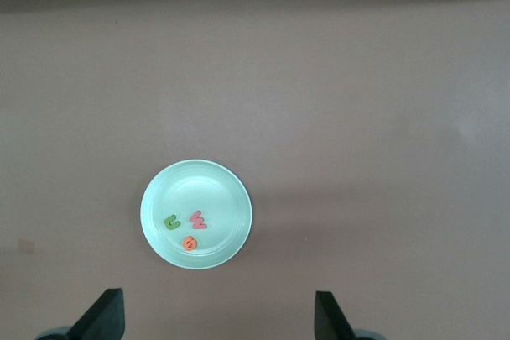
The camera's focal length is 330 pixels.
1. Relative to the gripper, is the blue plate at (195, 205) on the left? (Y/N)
Y.
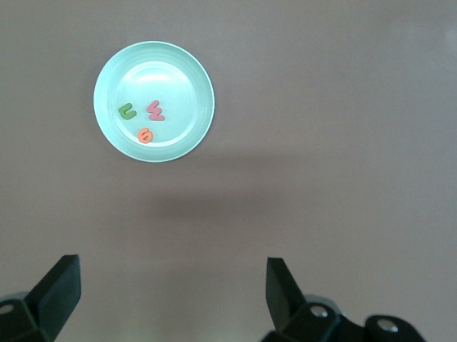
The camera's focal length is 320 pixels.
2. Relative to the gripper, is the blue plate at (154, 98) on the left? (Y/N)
Y.
